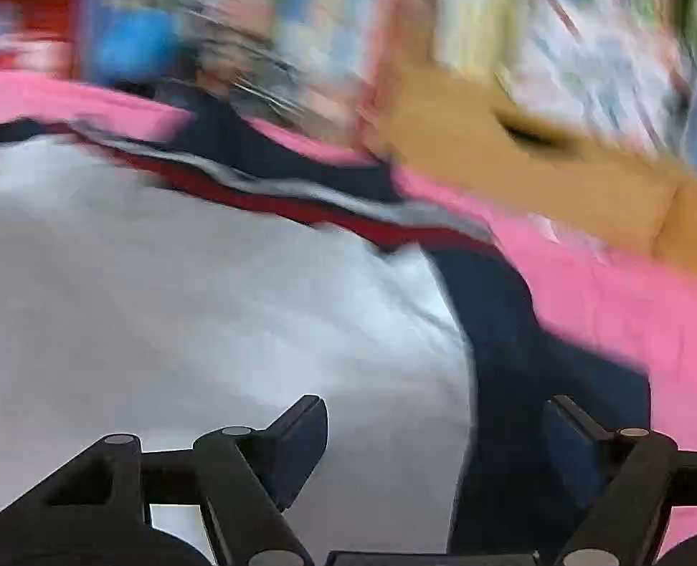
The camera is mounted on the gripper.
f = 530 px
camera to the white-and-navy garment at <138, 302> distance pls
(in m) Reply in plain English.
In camera coordinates, the white-and-navy garment at <138, 302> has a depth of 0.246 m.
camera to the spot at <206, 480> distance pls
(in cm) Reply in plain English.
Seen from the camera, the spot at <206, 480> lies at a depth of 8.0 cm.
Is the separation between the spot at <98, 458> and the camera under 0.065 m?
no
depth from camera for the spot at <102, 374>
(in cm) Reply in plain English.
The distance from the camera to the spot at <102, 374> is 20.5 cm.
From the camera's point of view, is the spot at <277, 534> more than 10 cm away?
no
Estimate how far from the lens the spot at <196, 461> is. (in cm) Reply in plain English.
From the lens, the spot at <196, 461> is about 8.7 cm away.
